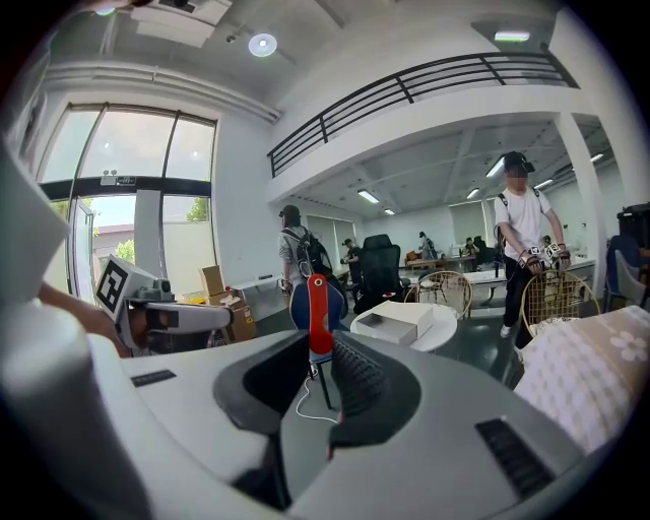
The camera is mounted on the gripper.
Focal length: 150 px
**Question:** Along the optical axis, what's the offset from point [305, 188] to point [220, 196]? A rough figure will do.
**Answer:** Roughly -1.1 meters.

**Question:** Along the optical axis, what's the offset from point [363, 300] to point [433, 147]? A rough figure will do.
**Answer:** Roughly 0.4 meters.

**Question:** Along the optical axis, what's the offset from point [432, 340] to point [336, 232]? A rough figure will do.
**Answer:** Roughly 5.3 meters.

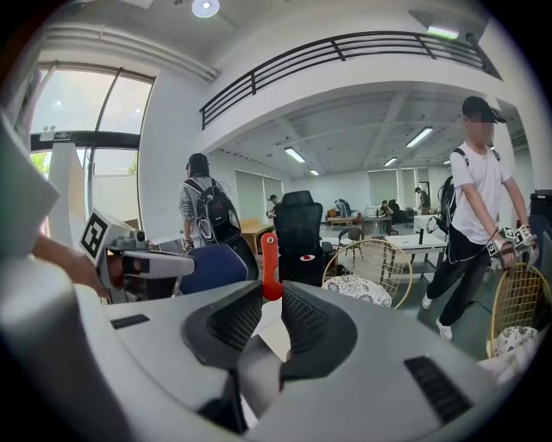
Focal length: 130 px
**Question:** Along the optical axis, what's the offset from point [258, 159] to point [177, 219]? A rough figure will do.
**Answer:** Roughly -2.0 meters.

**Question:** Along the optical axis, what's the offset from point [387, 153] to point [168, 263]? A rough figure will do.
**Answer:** Roughly -3.4 meters.

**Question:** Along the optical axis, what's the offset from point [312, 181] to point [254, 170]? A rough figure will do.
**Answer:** Roughly -1.7 meters.

